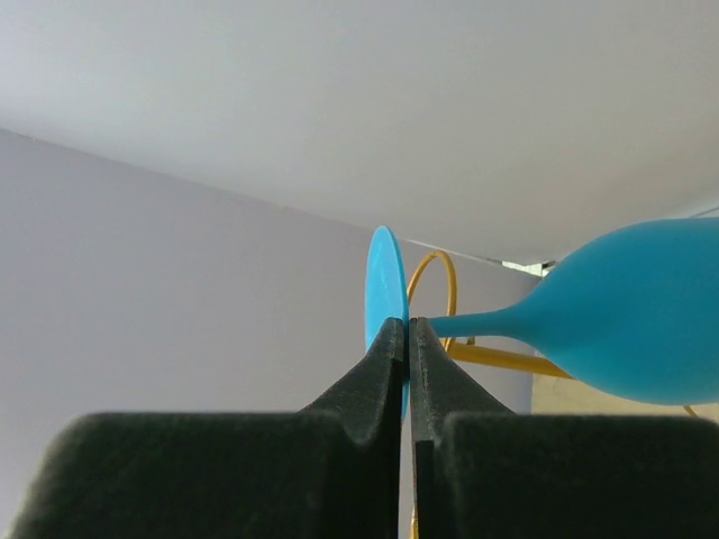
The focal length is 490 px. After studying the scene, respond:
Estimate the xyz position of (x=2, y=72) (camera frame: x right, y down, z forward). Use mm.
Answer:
(-306, -170, 457)

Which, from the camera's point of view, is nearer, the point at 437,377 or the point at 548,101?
the point at 437,377

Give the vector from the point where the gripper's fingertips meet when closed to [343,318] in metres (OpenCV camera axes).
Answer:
(-0.035, 0.048, 0.513)

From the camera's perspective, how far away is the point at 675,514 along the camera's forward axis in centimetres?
2.8

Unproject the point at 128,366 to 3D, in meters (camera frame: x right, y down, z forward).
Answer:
(-0.261, 0.111, 0.583)

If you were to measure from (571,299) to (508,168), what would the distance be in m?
0.317

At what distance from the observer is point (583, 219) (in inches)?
21.43

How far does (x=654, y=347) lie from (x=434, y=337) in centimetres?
9.2

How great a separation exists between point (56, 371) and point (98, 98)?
0.299 m

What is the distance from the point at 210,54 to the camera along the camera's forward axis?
37.7 cm

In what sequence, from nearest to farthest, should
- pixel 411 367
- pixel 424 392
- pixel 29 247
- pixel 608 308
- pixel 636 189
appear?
pixel 424 392, pixel 411 367, pixel 608 308, pixel 636 189, pixel 29 247

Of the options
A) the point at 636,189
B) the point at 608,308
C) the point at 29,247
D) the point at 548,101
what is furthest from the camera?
the point at 29,247

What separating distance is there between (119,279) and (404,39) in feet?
1.453

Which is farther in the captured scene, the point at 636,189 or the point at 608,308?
the point at 636,189

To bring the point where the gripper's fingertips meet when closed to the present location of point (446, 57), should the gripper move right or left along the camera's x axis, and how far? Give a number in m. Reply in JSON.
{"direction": "right", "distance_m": 0.046}

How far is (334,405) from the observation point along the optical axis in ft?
0.270

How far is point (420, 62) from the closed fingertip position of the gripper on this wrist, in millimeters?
256

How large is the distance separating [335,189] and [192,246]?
0.194m

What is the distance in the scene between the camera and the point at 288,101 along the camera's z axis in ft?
1.380

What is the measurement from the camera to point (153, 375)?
588mm

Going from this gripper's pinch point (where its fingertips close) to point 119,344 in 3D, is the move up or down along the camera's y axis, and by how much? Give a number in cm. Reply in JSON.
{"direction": "down", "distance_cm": 6.8}

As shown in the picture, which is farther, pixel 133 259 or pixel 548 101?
pixel 133 259

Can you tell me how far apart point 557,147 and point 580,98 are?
0.229 feet

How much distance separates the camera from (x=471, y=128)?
16.08 inches

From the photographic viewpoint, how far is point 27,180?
0.587 metres

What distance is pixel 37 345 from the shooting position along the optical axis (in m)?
0.566

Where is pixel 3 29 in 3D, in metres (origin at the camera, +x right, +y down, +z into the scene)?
(-0.264, -0.179, 0.396)
